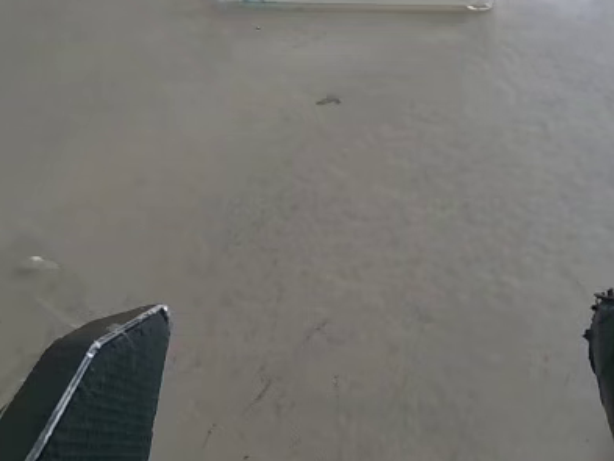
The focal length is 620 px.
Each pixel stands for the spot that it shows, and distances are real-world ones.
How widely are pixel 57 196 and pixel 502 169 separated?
141 mm

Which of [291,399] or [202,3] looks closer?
[291,399]

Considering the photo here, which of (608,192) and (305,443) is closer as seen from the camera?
(305,443)

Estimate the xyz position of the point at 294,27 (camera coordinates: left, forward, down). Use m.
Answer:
(0.005, 0.249, -0.080)

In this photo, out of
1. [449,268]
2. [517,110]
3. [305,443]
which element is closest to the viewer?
[305,443]

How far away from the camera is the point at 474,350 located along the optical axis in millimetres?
157

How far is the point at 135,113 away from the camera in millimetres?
219

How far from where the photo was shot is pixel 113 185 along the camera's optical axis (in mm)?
197

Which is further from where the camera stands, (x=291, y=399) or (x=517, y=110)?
(x=517, y=110)

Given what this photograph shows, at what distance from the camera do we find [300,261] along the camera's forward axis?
17.6 cm

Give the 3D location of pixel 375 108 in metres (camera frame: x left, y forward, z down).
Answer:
(-0.024, 0.217, -0.042)

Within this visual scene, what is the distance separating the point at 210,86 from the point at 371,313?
110 mm

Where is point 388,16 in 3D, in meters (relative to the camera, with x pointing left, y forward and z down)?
(-0.033, 0.254, -0.086)

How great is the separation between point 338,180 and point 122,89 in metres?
0.090

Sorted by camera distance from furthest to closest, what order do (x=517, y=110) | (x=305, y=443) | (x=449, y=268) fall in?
(x=517, y=110) > (x=449, y=268) > (x=305, y=443)

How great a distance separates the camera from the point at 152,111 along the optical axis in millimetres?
219

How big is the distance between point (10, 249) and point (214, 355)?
0.074 m

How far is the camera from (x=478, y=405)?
147 mm

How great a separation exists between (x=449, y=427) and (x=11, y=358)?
113 millimetres

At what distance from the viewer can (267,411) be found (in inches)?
5.79

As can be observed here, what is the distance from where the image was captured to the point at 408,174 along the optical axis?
197 mm

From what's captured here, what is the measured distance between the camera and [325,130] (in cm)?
21.0

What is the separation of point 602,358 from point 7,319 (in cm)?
14.8
